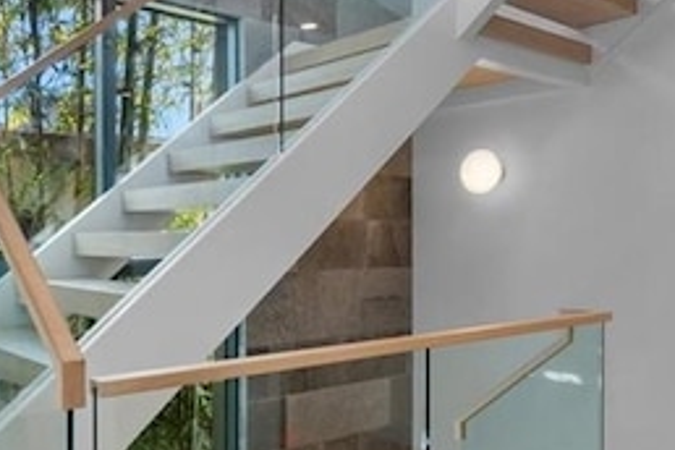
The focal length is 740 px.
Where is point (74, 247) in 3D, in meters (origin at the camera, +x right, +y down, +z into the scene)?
(-1.00, 0.08, 2.65)

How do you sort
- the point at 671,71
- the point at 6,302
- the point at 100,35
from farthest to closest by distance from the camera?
the point at 671,71 > the point at 100,35 > the point at 6,302

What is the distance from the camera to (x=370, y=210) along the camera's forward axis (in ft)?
16.0

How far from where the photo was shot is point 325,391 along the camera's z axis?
2.12 metres

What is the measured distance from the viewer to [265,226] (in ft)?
9.19

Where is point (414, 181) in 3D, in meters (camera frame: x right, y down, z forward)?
(0.47, -0.29, 5.21)

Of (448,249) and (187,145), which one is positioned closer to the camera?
(187,145)

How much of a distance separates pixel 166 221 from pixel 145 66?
73cm

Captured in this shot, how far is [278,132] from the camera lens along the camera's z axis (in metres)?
2.97

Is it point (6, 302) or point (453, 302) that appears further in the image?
point (453, 302)

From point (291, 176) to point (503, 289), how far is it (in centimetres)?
223

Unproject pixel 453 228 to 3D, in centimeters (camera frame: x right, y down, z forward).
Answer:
(69, 3, 495)

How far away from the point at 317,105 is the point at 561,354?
1.34m

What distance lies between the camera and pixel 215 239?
2.63 metres

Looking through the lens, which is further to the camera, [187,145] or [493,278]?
[493,278]

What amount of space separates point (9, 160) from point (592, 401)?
242 cm

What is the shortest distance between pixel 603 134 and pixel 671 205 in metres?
0.51

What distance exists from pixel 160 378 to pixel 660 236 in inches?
126

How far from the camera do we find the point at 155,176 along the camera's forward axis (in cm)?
303

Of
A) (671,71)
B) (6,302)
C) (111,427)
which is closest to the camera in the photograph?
(111,427)

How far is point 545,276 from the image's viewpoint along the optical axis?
4.54 m

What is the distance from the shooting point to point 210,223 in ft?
8.68

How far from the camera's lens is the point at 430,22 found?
3447 mm
